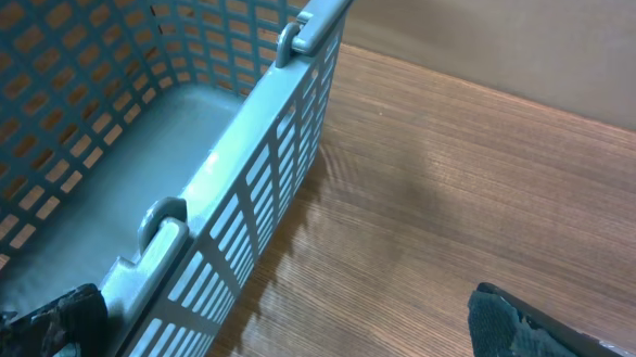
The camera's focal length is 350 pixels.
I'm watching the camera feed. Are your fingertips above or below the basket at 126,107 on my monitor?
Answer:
below
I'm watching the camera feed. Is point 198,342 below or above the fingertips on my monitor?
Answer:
below
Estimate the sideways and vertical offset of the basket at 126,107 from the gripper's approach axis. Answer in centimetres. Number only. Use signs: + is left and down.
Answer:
20.7, 4.1
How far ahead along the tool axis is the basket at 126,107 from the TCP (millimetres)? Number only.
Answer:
364
